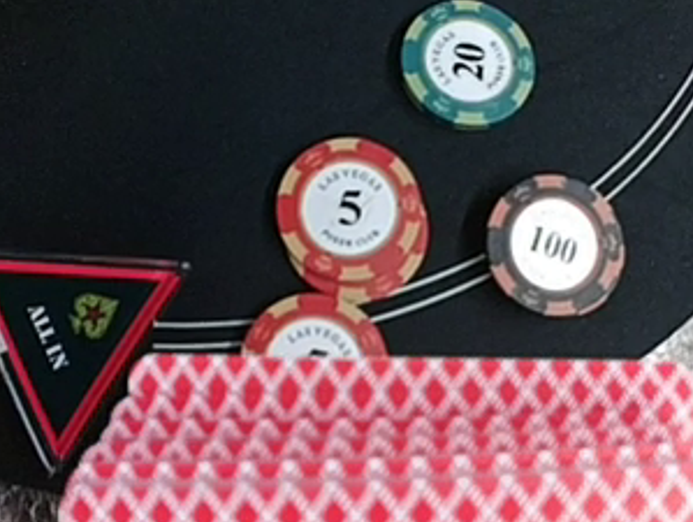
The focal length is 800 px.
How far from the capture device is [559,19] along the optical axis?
0.778ft

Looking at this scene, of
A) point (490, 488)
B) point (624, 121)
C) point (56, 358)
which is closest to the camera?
point (490, 488)

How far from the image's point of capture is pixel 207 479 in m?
0.07

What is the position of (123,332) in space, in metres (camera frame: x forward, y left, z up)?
(0.212, 0.061, -0.019)

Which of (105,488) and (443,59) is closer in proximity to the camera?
(105,488)

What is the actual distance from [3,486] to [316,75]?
5.90 inches

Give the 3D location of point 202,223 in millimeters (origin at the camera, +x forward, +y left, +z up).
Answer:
(221, 40, 11)

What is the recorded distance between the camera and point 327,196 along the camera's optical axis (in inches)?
8.57

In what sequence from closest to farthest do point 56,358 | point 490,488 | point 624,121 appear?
point 490,488 → point 56,358 → point 624,121

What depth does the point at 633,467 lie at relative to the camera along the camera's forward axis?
6.6 cm

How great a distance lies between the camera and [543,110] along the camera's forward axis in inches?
9.16

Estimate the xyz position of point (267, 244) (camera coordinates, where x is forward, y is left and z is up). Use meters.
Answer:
(0.221, 0.022, 0.005)

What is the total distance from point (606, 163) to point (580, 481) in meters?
0.18

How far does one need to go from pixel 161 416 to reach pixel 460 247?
0.508 feet

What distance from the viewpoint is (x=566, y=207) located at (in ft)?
0.72

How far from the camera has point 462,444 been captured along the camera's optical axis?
72 millimetres

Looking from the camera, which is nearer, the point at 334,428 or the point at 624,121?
the point at 334,428

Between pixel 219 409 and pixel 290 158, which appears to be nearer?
pixel 219 409

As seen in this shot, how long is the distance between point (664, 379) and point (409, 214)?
0.464 ft

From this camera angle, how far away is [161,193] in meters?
0.22

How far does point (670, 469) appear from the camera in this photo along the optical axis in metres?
0.07

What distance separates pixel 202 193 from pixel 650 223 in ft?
0.44

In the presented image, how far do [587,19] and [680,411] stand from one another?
7.53 inches
